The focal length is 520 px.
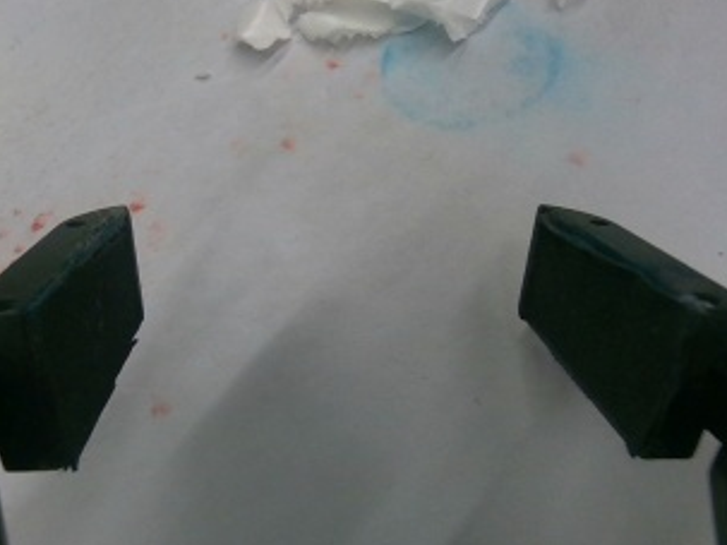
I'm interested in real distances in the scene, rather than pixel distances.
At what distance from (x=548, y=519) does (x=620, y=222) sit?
61 mm

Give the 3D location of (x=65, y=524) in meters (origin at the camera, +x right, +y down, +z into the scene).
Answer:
(-0.063, 0.054, 0.104)

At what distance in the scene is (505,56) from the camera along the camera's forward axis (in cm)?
13.9

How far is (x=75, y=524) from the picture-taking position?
0.103 metres

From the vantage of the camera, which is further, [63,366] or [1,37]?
[1,37]

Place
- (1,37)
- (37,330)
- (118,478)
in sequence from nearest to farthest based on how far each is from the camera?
(37,330), (118,478), (1,37)

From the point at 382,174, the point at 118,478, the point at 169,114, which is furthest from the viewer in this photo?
the point at 169,114

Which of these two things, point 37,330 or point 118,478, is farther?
point 118,478

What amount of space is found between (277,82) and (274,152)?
0.025 m

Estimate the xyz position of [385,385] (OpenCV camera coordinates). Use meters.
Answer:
(0.004, 0.023, 0.107)

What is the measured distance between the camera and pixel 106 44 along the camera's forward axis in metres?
0.171

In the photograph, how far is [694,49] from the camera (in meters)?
0.131

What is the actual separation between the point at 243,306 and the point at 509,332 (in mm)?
58

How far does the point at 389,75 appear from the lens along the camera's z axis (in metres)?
0.143

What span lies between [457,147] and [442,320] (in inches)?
1.75

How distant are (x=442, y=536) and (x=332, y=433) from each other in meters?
0.027

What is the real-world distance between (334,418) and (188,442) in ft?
0.106

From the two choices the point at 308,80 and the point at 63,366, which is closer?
the point at 63,366

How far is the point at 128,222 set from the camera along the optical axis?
9.2 cm

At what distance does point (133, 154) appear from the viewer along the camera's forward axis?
14.6 centimetres

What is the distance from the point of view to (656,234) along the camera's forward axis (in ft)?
0.369

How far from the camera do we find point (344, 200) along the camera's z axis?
0.128 meters

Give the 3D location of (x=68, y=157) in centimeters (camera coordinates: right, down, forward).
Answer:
(-9.1, -3.6, 15.1)
